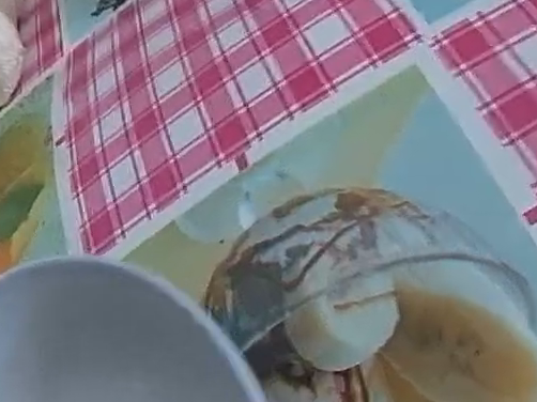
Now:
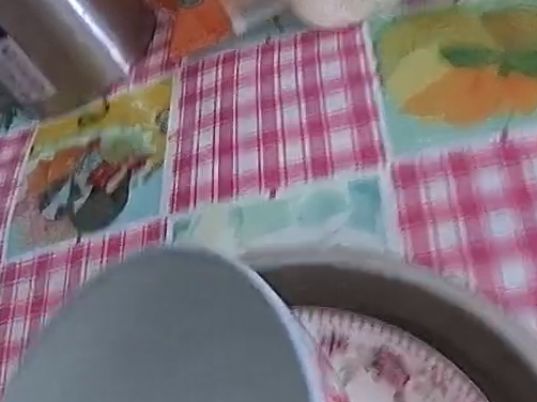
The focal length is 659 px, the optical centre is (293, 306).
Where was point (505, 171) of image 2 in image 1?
out of view
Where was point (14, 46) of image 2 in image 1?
out of view
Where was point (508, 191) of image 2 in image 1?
out of view
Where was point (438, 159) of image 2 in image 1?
out of view
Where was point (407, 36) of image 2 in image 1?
out of view
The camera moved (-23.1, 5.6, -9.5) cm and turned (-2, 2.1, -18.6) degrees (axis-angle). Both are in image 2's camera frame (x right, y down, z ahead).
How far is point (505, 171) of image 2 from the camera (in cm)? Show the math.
Match in image 1: out of view, so can't triangulate
Estimated depth ≈ 30.6 cm
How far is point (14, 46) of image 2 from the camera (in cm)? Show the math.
Match in image 1: out of view, so can't triangulate
Estimated depth ≈ 38.4 cm
